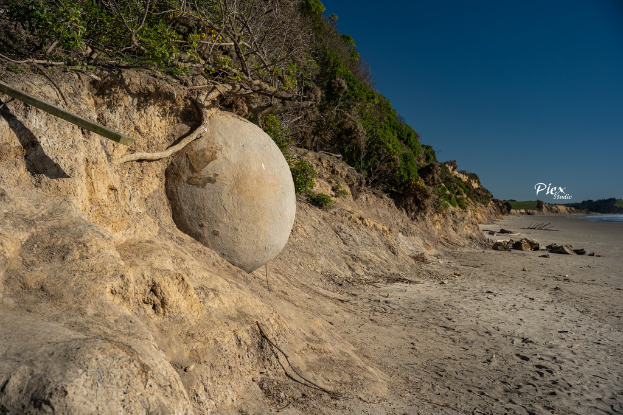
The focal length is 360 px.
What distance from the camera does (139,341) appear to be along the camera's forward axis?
8.27 ft

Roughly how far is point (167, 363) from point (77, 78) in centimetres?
373

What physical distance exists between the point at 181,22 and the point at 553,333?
881cm

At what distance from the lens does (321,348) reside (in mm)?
4305

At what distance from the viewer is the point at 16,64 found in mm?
4082

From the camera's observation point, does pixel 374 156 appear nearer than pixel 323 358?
No

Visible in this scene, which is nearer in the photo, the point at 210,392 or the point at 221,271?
the point at 210,392

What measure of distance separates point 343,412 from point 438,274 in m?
7.62

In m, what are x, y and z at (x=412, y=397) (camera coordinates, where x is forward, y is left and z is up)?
(3.90, -1.09, -2.05)

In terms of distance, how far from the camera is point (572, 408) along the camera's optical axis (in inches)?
154

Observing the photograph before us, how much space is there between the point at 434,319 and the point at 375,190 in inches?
331

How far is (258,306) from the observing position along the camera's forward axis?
4.23 metres

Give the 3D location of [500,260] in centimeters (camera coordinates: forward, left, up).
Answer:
(1278, -669, -186)

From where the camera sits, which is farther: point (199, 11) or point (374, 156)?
point (374, 156)

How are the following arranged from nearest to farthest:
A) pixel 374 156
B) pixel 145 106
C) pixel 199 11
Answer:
1. pixel 145 106
2. pixel 199 11
3. pixel 374 156

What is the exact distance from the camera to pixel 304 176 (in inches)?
399

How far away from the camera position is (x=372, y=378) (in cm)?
410

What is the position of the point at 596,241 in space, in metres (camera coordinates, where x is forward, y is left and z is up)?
(20.78, -16.40, -1.94)

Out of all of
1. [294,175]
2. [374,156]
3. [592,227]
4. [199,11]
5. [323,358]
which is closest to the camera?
[323,358]

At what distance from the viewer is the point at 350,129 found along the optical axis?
46.0ft

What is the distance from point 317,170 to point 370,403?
9442 millimetres

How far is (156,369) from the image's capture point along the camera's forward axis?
2312mm

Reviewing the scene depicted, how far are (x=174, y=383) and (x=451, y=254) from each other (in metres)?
13.0
